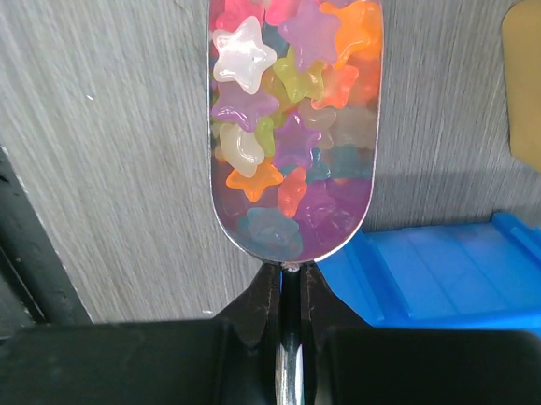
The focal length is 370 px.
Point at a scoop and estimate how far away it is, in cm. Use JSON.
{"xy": [295, 64], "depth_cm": 11.9}
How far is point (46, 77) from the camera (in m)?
0.198
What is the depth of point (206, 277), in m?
0.300
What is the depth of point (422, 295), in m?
0.233
